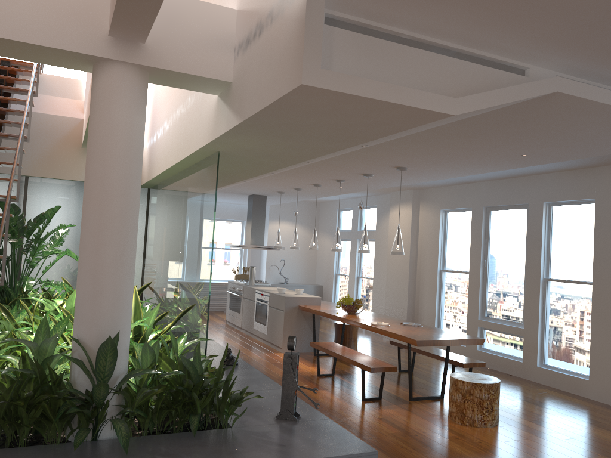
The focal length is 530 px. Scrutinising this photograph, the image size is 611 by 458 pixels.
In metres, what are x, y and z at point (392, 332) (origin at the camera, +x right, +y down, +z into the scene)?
(0.93, 1.11, 5.66)

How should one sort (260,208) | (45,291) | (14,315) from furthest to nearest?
(260,208) → (45,291) → (14,315)

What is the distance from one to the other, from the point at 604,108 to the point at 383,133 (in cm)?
142

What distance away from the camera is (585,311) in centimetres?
633

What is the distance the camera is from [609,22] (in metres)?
2.56

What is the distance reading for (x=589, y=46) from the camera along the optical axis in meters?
2.84

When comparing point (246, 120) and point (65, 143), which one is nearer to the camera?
point (246, 120)

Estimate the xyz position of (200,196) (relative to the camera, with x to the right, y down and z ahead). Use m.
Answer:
(-0.92, -0.28, 4.62)

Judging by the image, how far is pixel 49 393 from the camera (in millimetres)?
2990

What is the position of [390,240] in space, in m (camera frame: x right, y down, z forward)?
(1.58, 0.22, 9.82)

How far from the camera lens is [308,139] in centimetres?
356

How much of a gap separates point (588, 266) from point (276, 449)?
497 centimetres

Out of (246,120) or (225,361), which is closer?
(246,120)

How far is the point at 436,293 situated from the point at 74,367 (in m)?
6.64

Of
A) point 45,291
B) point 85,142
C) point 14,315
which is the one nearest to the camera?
point 14,315

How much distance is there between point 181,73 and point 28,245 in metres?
3.93

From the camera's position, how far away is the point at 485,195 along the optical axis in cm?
786

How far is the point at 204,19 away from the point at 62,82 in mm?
4613

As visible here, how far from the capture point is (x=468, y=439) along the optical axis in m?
4.49

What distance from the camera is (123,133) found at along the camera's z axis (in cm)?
314

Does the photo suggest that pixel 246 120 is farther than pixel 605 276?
No

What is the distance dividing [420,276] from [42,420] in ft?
23.4

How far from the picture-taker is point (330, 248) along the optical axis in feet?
40.2
